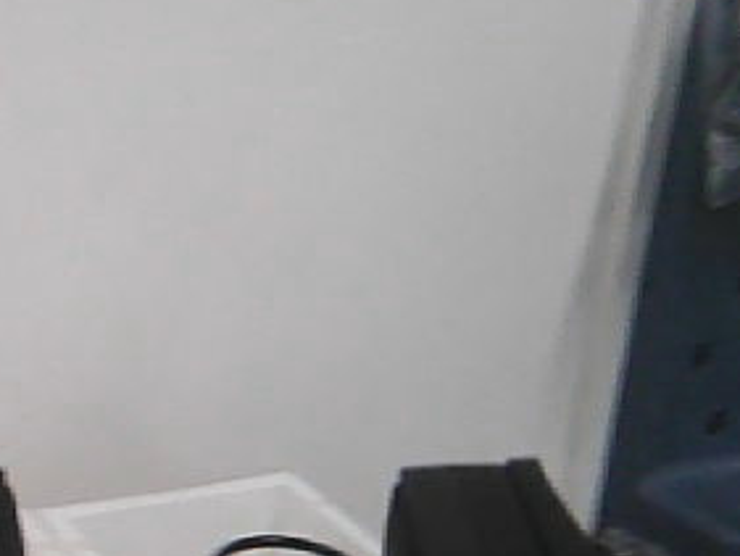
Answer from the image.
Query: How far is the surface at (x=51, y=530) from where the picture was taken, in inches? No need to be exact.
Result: 25 in from the camera.
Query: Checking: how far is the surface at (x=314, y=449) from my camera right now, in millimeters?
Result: Its depth is about 816 mm.
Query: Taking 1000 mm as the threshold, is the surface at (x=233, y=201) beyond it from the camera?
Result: nope
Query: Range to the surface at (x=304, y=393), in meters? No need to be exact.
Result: Somewhere near 0.80 m.
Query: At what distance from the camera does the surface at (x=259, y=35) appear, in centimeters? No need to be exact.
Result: 69 cm or so.
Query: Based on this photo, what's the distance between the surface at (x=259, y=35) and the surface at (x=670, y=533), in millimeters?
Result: Straight line: 460 mm.
